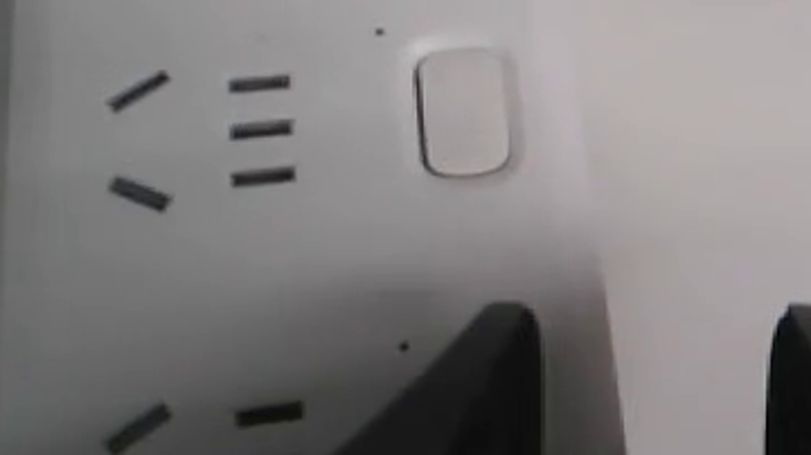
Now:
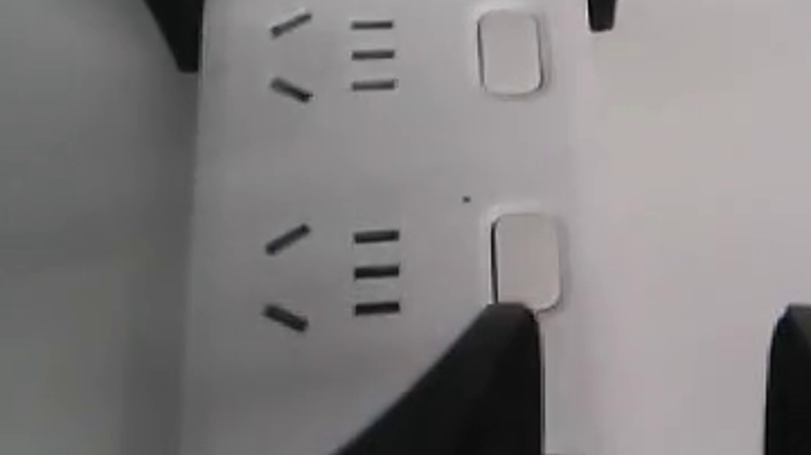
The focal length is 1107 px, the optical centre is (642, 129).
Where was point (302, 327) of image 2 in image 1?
[162, 205]
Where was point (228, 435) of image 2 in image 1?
[65, 348]
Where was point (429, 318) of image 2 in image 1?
[332, 189]
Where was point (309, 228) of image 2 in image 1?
[168, 76]
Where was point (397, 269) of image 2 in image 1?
[289, 126]
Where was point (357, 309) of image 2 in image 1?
[235, 180]
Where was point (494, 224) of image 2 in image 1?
[419, 64]
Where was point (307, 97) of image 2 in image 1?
out of view
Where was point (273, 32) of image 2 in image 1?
out of view
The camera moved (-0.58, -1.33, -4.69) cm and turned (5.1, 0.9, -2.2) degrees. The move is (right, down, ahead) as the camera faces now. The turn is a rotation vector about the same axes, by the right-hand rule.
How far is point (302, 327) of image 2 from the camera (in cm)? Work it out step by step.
Match in image 1: (162, 205)
Lens distortion: small
With the camera's turn undone = (162, 205) rotated by (-5.1, -0.9, 2.2) degrees = (132, 287)
Disparity in x = 132 − 302 = -170 px
Pixels from centre = 132 − 642 = -510 px
Depth = (focal length × move right − pixels from centre × move ahead) / disparity = (1107 × (-0.58) − (-510) × (-4.69)) / (-170) = (-642.06 − 2391.9) / (-170) = -3033.96 / (-170) = 17.8 cm
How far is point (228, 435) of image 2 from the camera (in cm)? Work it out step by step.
Match in image 1: (65, 348)
Lens distortion: small
With the camera's turn undone = (65, 348) rotated by (-5.1, -0.9, 2.2) degrees = (20, 431)
Disparity in x = 20 − 228 = -208 px
Pixels from centre = 20 − 642 = -622 px
Depth = (focal length × move right − pixels from centre × move ahead) / disparity = (1107 × (-0.58) − (-622) × (-4.69)) / (-208) = (-642.06 − 2917.18) / (-208) = -3559.24 / (-208) = 17.1 cm
